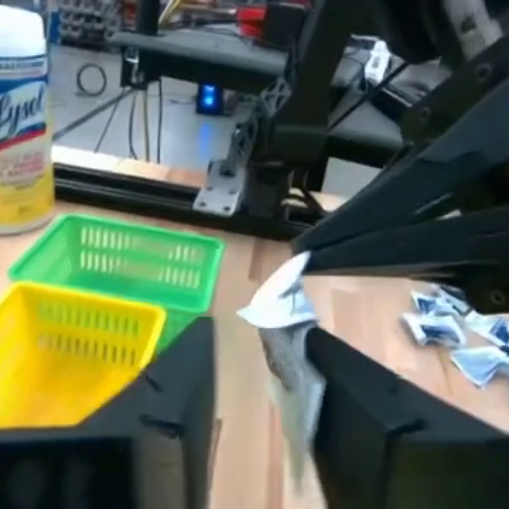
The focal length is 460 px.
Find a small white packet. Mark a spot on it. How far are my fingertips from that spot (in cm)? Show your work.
Where the fingertips would meet: at (260, 338), depth ~ 11.0 cm
Small white packet: at (434, 330), depth ~ 43.0 cm
Ahead = object depth - fingertip depth = 43.0 - 11.0 = 32.0 cm
Right of the fingertips ~ 19.5 cm
Down from the fingertips ~ 4.8 cm
Total distance = sqrt(ahead**2 + right**2 + down**2) = sqrt(32.0**2 + 19.5**2 + 4.8**2) = 37.8 cm
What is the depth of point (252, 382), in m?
0.35
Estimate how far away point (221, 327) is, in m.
0.41
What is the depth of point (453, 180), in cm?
11.4
